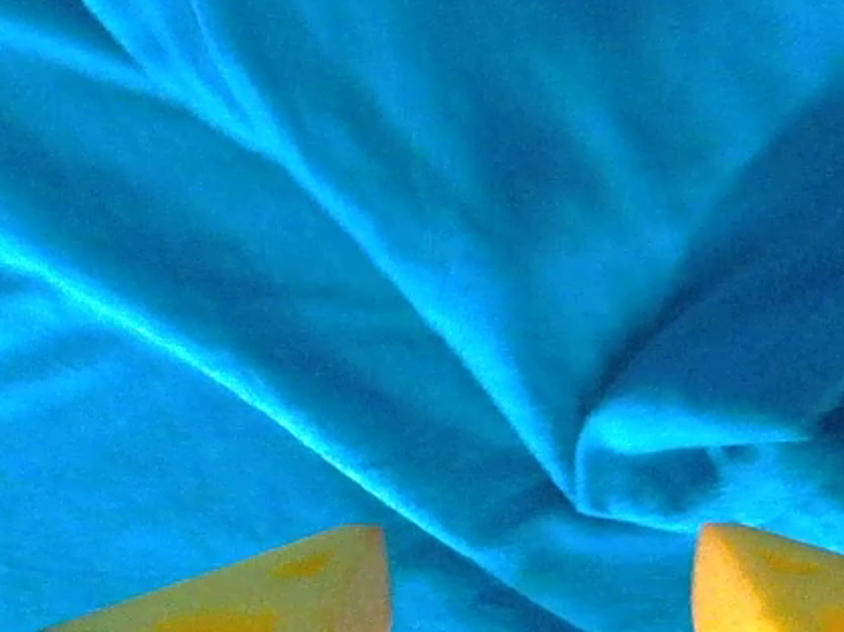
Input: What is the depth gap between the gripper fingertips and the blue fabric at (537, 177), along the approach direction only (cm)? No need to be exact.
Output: 6
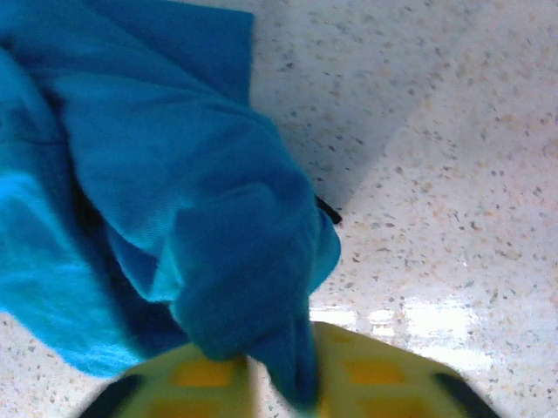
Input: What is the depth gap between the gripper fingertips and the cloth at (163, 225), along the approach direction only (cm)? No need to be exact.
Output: 1
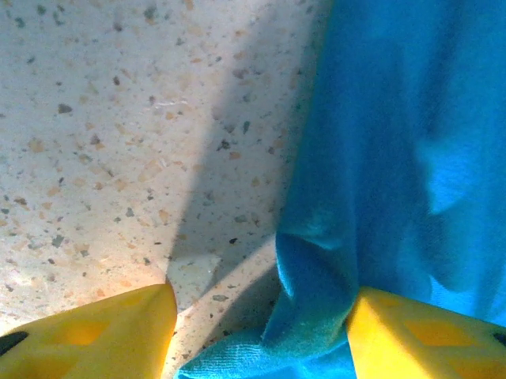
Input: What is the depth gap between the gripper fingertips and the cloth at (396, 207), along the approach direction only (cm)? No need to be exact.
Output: 1
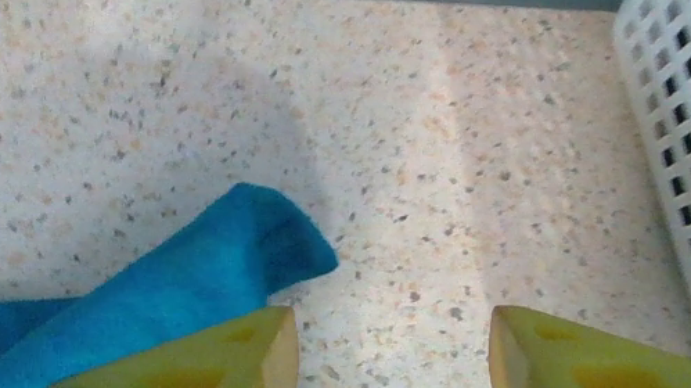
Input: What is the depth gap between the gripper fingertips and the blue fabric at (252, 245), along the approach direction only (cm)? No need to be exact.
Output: 5
